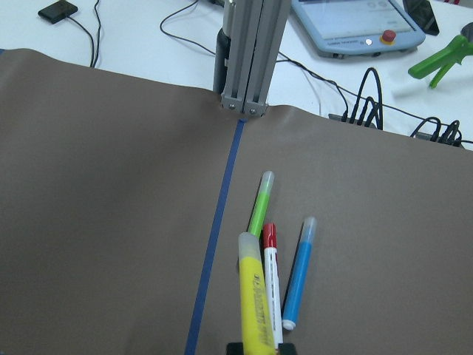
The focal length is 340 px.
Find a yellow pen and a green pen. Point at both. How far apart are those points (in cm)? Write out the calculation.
Yellow pen: at (256, 332), depth ≈ 15.5 cm
Green pen: at (256, 221), depth ≈ 41.7 cm
Gap across the image ≈ 2.4 cm
Depth gap = 41.7 - 15.5 = 26.2 cm
Total distance = sqrt(gap across the image^2 + depth gap^2) = sqrt(2.4^2 + 26.2^2) = 26.3 cm
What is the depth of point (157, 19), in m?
0.802
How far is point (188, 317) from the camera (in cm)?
35.8
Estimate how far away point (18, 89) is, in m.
0.501
